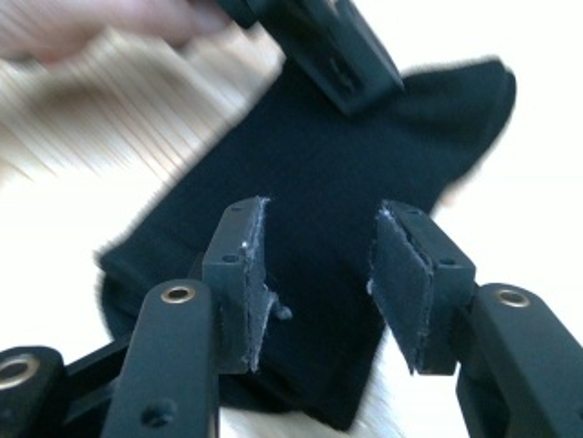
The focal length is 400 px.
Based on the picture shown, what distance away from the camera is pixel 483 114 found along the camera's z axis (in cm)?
13.4

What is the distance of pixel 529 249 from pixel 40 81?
0.220 metres

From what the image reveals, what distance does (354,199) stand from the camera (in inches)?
4.84

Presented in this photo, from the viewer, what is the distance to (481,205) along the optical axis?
14.7 centimetres

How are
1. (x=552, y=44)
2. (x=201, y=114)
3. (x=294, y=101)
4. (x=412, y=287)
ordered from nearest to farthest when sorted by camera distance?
(x=412, y=287) < (x=294, y=101) < (x=201, y=114) < (x=552, y=44)

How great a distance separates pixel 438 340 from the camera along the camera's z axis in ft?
0.218

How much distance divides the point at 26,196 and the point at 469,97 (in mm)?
168

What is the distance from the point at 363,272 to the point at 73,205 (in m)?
0.112

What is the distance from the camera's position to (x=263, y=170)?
130 mm

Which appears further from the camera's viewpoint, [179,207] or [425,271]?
[179,207]

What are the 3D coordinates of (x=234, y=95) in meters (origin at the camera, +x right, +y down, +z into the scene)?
(-0.026, -0.055, 0.178)

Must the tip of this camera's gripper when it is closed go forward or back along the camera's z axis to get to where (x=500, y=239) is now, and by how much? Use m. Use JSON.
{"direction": "forward", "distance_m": 0.027}

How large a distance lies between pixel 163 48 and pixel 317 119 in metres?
0.104

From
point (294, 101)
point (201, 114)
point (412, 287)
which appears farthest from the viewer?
point (201, 114)

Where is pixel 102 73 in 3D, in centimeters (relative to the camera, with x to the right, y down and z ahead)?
(-9.0, -6.9, 18.7)

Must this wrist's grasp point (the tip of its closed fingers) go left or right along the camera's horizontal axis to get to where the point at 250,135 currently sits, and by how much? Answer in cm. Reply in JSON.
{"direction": "left", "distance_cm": 2.3}

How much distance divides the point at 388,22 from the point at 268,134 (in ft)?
0.367

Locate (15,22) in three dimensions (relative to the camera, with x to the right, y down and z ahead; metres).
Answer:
(-0.086, -0.061, 0.122)

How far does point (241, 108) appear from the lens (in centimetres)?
17.4

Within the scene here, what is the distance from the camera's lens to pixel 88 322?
124 millimetres

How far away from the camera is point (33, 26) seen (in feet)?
0.409

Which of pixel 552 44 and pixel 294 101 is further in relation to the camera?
pixel 552 44

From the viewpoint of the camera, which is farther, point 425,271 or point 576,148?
point 576,148

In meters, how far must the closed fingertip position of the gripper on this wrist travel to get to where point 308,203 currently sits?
0.015

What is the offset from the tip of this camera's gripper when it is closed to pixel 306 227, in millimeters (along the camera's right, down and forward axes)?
(-4, -4, 5)

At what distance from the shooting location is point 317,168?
12.8cm

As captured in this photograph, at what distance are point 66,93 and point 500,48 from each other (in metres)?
0.207
